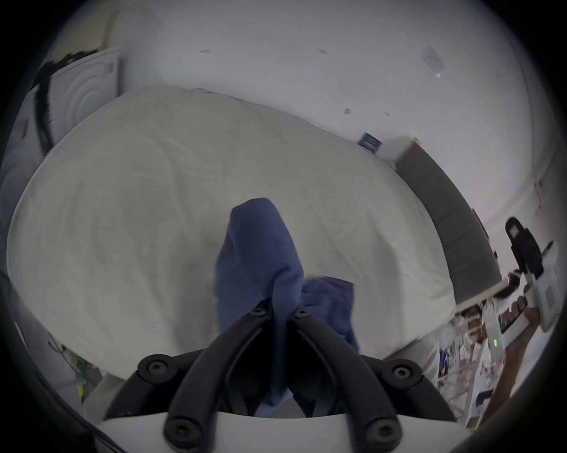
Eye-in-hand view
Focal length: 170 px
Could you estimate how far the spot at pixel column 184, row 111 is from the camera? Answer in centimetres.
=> 48.0
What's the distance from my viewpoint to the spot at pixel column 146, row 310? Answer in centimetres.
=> 17.7
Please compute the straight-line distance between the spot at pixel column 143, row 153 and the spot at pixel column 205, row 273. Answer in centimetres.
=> 36.3
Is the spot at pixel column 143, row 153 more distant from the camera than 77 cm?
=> Nope
